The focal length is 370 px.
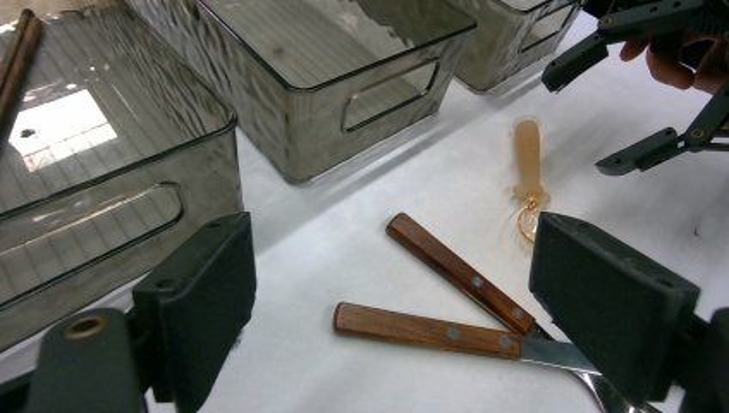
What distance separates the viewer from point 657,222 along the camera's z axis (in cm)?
27.6

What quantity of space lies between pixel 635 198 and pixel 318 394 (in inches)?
10.84

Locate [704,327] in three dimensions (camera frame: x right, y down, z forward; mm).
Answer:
(57, 20, 62)

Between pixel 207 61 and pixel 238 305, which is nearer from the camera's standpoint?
pixel 238 305

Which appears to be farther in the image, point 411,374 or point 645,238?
point 645,238

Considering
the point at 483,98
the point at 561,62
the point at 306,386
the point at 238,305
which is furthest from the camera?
the point at 483,98

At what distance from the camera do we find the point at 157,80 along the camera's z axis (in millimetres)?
225

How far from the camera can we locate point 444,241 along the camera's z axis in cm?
23.4

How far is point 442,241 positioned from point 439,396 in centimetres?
8.9

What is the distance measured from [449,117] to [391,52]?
77mm

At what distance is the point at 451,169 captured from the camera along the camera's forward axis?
0.272 m

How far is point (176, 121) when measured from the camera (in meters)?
0.241

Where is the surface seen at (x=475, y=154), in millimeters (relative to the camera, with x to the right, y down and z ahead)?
(87, -40, 286)

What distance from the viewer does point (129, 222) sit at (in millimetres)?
205

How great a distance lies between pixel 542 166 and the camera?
292 mm

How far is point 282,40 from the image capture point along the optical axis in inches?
12.93

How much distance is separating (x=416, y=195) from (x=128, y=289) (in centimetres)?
17.6

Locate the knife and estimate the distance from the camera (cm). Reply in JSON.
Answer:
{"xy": [430, 329], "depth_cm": 19.0}
